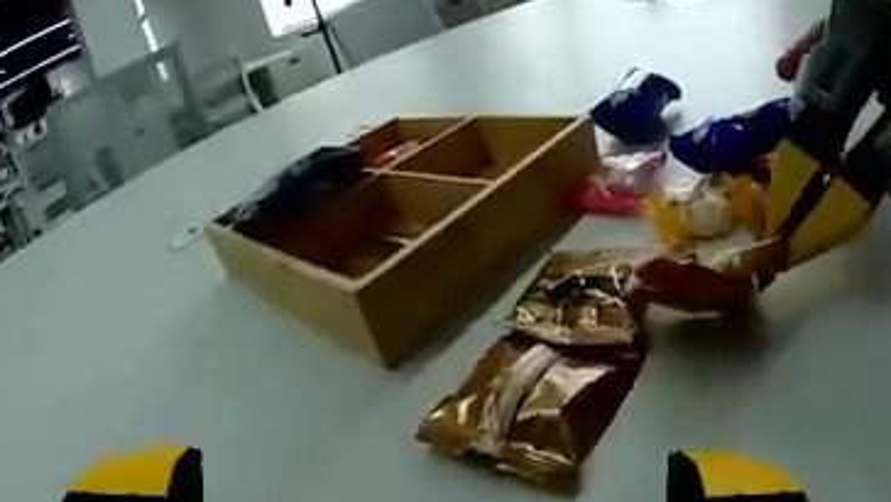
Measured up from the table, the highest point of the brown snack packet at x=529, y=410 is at 0.017 metres.
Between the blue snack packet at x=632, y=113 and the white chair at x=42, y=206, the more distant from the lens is the white chair.
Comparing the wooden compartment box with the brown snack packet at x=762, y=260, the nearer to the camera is the brown snack packet.
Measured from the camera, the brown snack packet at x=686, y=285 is 0.174 metres away.
